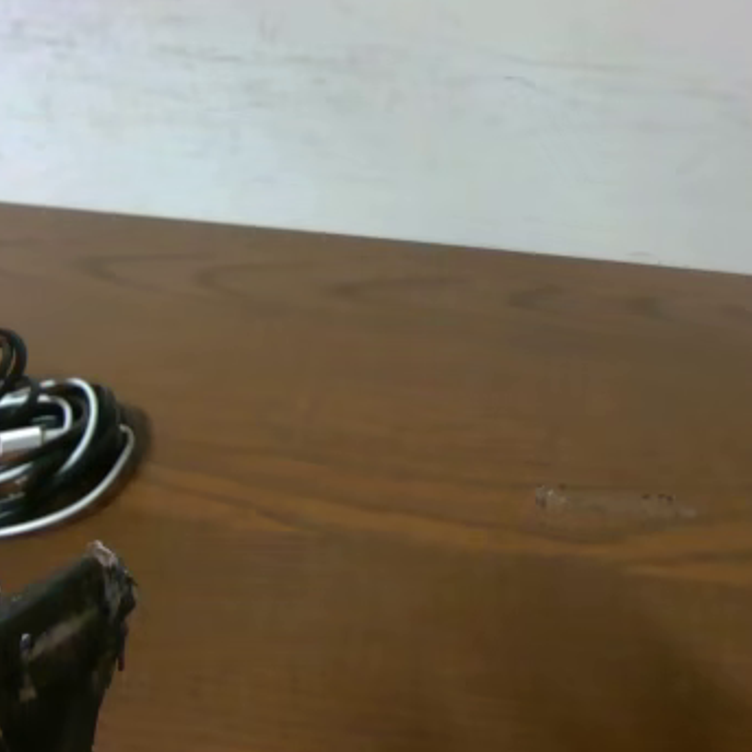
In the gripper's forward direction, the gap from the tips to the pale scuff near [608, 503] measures 22.4cm.
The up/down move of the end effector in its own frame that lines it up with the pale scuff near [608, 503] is 14.2cm down.
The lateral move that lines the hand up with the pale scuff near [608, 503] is 7.4cm right.
